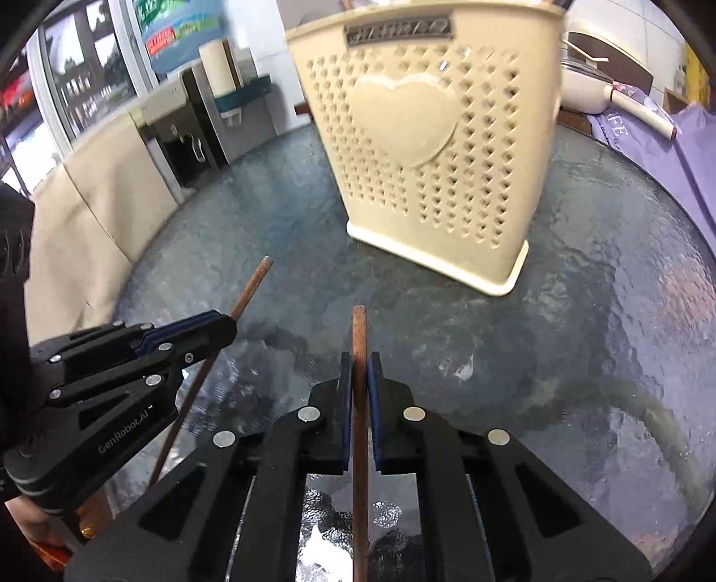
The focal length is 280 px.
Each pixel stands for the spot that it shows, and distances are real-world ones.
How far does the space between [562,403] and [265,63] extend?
1.008 meters

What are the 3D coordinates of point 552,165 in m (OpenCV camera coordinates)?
(0.232, -0.147, 0.243)

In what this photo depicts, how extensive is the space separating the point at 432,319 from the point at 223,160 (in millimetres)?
809

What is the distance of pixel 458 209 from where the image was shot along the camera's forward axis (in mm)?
127

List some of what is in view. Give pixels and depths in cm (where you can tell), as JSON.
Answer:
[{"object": "round glass table", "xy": [581, 314]}, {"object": "cream perforated utensil holder", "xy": [429, 134], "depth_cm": 10.4}]

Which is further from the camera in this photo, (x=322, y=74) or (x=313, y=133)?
(x=313, y=133)

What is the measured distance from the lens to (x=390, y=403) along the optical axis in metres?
0.086

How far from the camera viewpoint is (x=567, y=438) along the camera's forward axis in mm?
91

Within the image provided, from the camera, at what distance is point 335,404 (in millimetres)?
83

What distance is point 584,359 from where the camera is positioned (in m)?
0.113

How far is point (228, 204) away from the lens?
0.993ft

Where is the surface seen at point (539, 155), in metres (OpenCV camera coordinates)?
(0.069, -0.051, 0.079)

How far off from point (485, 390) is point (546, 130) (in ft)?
0.391

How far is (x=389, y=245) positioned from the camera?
18.8 cm

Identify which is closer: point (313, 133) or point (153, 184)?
point (313, 133)

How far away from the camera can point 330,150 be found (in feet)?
0.508

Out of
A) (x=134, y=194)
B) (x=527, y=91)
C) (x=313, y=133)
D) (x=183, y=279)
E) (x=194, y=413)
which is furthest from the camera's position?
(x=134, y=194)

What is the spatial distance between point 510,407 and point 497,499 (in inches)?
3.05
